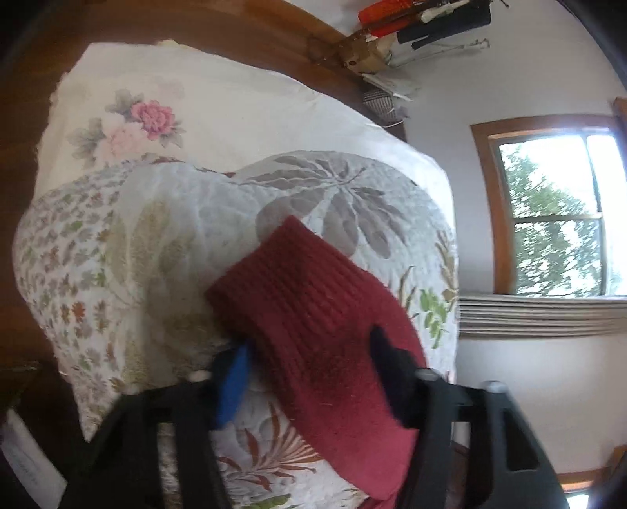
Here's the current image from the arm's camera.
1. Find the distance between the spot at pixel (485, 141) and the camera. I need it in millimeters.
1380 millimeters
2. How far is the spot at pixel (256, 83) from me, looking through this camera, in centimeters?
31.5 centimeters
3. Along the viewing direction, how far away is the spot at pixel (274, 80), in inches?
13.4 inches
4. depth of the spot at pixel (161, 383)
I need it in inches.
3.5 inches
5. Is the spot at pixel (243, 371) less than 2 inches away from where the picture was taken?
No
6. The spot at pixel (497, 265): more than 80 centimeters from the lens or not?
Yes
